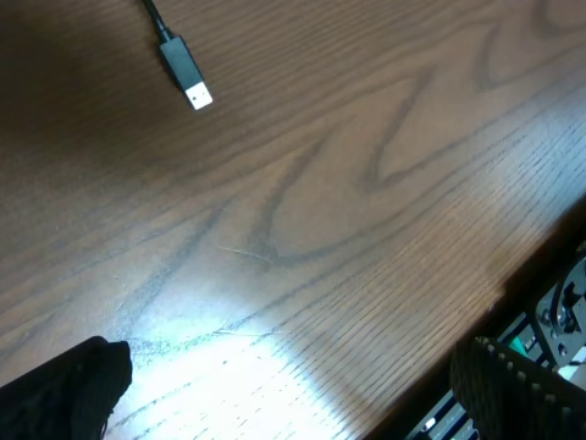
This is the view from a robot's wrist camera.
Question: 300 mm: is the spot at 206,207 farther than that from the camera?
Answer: no

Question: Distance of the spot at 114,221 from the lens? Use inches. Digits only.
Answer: 9

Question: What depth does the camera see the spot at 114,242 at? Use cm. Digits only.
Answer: 22

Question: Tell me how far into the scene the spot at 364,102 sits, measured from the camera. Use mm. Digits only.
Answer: 285

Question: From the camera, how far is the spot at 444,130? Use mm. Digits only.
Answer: 316

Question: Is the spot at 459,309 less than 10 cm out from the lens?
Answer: no

